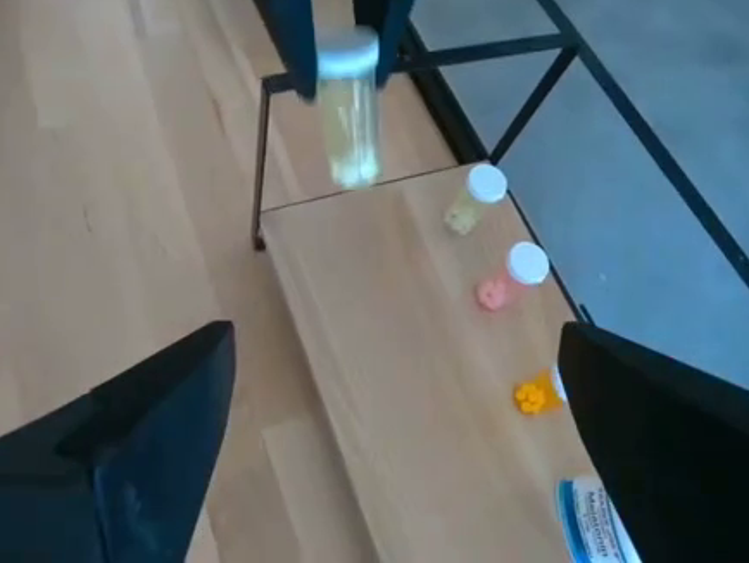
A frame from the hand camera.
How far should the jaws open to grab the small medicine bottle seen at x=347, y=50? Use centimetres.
2.3 centimetres
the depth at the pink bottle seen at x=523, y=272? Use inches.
13.6 inches
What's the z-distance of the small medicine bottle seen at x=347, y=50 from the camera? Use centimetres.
20.4 centimetres
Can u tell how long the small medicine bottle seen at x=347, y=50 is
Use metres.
0.067 metres
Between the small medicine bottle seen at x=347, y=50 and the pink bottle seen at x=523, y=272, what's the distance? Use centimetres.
19.8 centimetres
